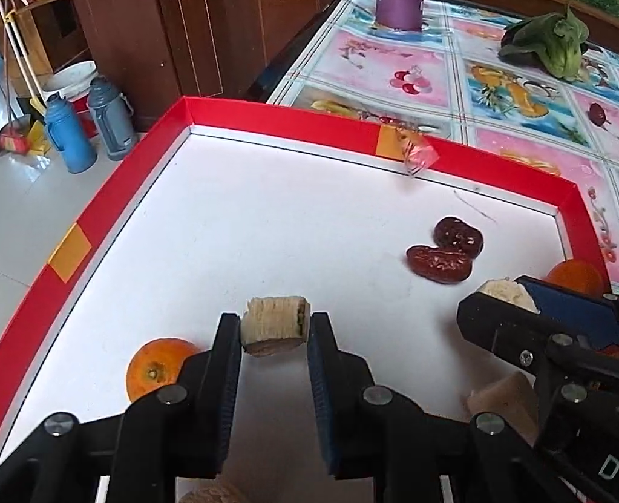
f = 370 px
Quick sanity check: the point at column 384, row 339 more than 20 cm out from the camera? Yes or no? No
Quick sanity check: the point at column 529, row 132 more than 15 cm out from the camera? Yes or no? Yes
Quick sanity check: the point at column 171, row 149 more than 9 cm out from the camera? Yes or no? Yes
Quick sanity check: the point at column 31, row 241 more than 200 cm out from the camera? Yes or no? No
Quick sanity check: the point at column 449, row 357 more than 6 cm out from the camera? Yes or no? Yes
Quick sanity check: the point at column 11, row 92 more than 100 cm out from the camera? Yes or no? Yes
